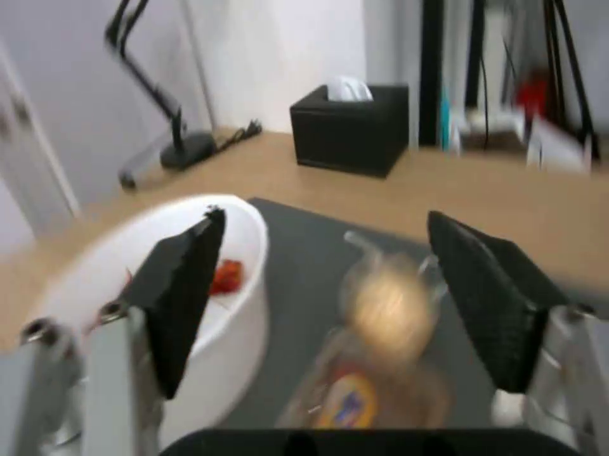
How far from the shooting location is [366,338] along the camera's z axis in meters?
0.29

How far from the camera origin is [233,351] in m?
0.27

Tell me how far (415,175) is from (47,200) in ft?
3.05

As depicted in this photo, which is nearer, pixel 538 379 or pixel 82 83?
pixel 538 379

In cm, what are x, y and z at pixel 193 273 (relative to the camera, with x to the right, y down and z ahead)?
(-3.7, 1.2, 10.3)

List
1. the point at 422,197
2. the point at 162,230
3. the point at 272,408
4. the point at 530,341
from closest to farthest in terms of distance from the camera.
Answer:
the point at 530,341
the point at 272,408
the point at 162,230
the point at 422,197

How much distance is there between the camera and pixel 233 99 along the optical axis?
0.90 m

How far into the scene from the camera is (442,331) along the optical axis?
12.42 inches

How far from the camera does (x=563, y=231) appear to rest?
0.39 metres

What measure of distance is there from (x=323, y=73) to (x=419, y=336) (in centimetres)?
52.6

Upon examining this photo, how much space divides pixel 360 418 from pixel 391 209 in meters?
0.29

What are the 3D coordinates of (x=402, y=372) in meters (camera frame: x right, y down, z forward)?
(0.091, 0.104, 0.290)

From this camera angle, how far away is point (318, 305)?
0.37 metres

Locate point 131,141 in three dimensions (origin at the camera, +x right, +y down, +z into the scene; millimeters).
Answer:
(-584, -213, 1040)

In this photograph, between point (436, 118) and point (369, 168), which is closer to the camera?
point (369, 168)

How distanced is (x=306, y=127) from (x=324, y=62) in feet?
0.47

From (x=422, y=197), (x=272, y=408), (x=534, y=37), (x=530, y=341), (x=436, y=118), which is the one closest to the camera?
(x=530, y=341)

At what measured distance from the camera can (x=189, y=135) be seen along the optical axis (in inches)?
33.86

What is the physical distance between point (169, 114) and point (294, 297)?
0.59m

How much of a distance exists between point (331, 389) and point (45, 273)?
0.56 meters

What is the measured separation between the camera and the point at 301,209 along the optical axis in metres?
0.54

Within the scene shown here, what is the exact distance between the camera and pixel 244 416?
29.3cm

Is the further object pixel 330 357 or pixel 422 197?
pixel 422 197
